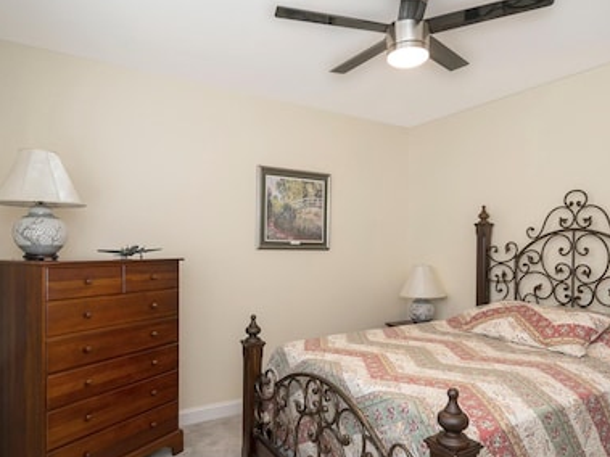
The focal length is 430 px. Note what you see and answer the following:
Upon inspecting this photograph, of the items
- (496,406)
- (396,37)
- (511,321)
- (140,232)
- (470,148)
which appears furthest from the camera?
(470,148)

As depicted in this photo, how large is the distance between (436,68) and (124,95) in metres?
2.16

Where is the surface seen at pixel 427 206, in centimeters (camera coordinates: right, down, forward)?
(121, -20, 414)

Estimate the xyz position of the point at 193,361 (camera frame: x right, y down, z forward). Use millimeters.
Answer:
(-839, 1025, 3259)

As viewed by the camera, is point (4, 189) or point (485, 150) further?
point (485, 150)

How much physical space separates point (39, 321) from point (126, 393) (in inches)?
25.5

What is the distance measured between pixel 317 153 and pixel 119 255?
6.19 ft

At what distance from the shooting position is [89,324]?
2273 mm

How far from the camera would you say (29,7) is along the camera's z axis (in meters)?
2.45

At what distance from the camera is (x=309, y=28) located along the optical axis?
2488mm

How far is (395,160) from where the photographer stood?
4.33m

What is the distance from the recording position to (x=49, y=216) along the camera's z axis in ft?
7.62

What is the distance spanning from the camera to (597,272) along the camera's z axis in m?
2.77

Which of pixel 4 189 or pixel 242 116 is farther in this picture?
pixel 242 116

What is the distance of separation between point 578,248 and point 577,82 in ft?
3.79

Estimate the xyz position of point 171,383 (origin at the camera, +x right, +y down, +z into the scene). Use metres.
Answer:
(-0.84, 1.00, 2.71)

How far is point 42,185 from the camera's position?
88.4 inches

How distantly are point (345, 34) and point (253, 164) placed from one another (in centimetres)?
136

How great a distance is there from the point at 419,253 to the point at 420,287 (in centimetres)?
56

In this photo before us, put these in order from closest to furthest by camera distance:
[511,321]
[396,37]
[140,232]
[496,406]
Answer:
[496,406] → [396,37] → [511,321] → [140,232]

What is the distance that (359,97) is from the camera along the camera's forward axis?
3.58 meters

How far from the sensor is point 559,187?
3.03 m

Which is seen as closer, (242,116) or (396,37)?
(396,37)
